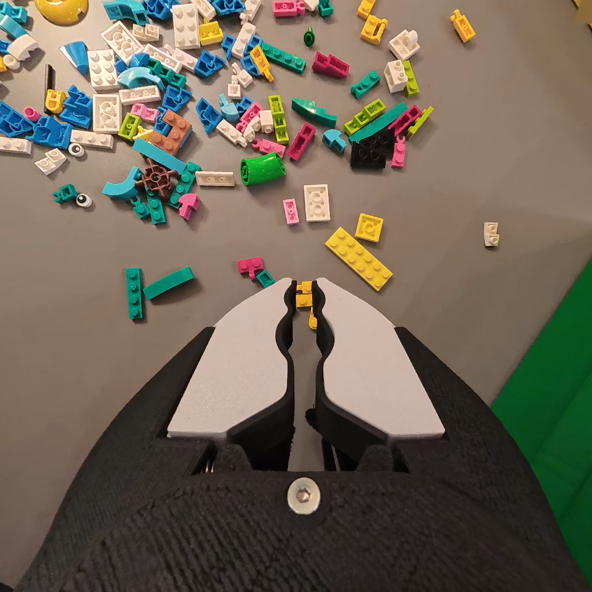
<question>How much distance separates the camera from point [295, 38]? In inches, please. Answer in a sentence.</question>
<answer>It's about 7.9 in away.</answer>
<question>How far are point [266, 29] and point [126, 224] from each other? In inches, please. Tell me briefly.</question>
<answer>Just about 6.5 in.</answer>
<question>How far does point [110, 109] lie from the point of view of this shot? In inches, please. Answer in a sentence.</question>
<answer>It's roughly 7.4 in from the lens.</answer>
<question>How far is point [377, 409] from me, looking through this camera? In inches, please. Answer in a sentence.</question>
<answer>I'd say 2.6 in.</answer>
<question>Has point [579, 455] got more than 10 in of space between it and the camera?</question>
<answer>No</answer>
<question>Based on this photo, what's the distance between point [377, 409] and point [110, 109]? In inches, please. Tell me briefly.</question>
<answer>Around 9.2 in.</answer>
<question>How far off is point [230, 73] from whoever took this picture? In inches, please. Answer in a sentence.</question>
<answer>I'd estimate 7.8 in.</answer>
